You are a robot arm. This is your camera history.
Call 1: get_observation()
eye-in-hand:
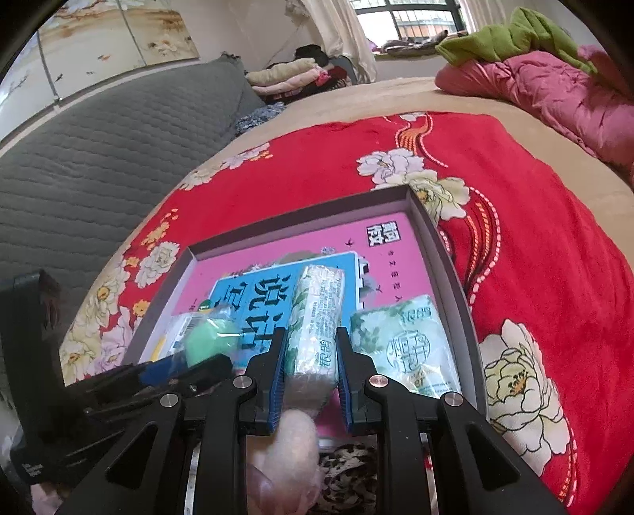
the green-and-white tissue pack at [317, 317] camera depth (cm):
11.0
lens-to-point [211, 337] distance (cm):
16.0
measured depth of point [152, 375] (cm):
14.6
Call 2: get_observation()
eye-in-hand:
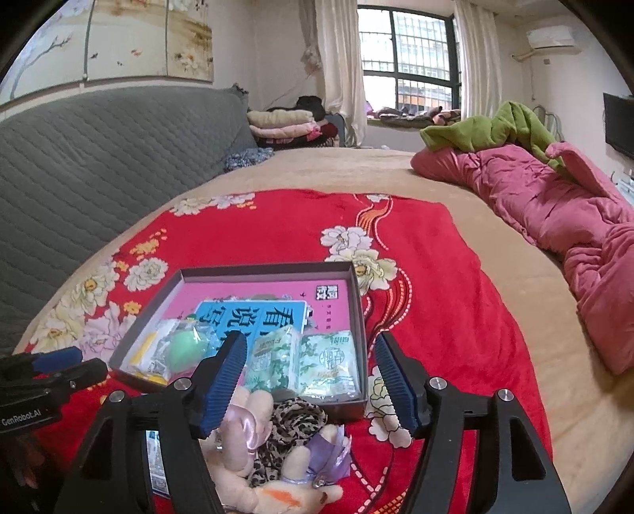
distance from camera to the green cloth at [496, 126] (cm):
63.5
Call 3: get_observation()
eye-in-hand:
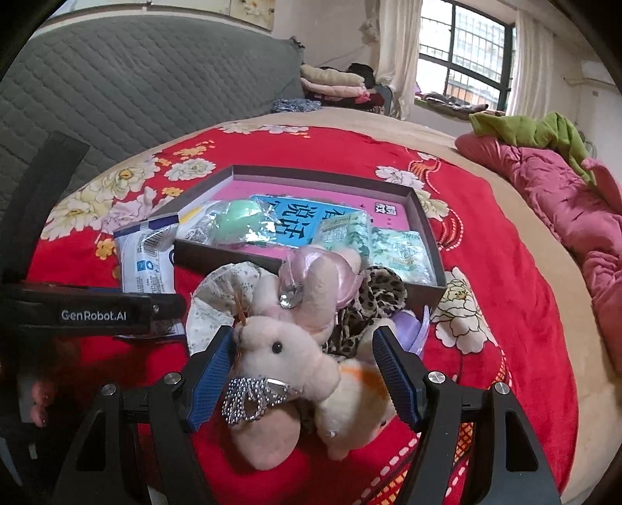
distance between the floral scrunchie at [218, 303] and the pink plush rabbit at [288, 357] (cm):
9.5
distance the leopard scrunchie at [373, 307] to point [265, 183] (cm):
29.8
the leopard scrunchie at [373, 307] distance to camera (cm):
14.4
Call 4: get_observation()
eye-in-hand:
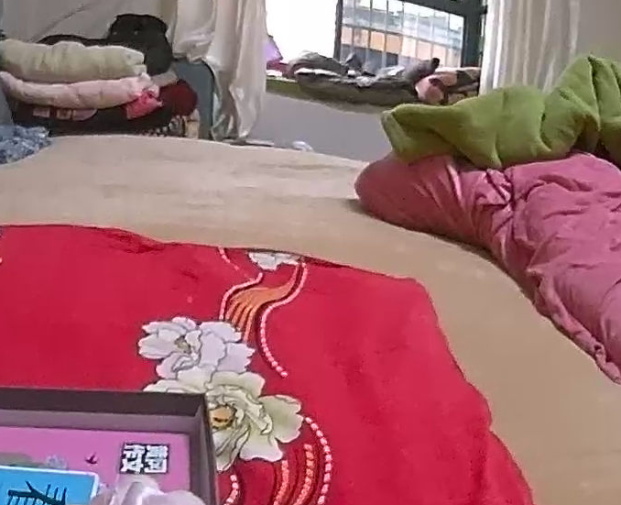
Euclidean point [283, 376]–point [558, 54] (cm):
307.0
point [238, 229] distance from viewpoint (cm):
87.6
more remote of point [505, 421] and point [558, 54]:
point [558, 54]
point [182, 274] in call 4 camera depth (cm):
61.6
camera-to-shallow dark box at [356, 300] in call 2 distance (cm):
30.2
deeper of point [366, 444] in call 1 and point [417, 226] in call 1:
point [417, 226] in call 1
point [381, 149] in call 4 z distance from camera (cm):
298.1
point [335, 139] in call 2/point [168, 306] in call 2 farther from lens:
point [335, 139] in call 2
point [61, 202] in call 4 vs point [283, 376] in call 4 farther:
point [61, 202] in call 4
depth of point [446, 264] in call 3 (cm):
22.3
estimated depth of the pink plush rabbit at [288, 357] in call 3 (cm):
9.5
